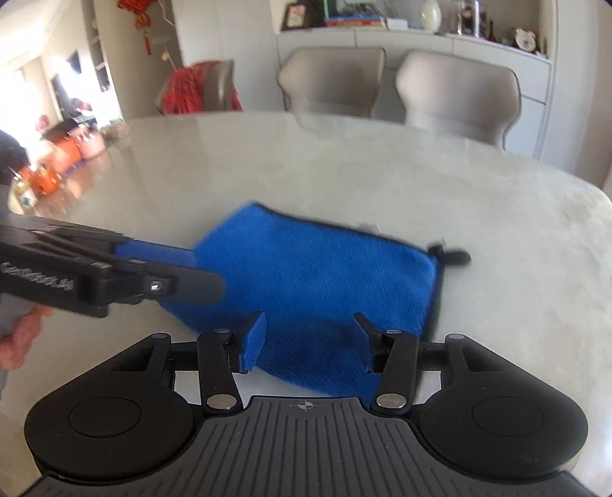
Operator: Distance of the spot at pixel (487, 47) from the lens? Round it. Tell me briefly.
Robot: Close to 70 cm.
Operator: In this image, is the spot at pixel (314, 171) over 60 cm away from the camera? True or false?
Robot: False
Operator: Which sits further from the lens, the spot at pixel (144, 305) or the spot at pixel (373, 178)? Answer in a sentence.
Robot: The farther one is the spot at pixel (373, 178).
Operator: Depth estimate for the spot at pixel (147, 326), please. Round it. Tell me briefly.
Robot: Around 21 cm.
Operator: The spot at pixel (460, 81) — depth? Round it. Answer in a sentence.
Robot: That's 73 cm.
Operator: The spot at pixel (284, 362) is less than 7 cm from camera, true? True or false?
Robot: False
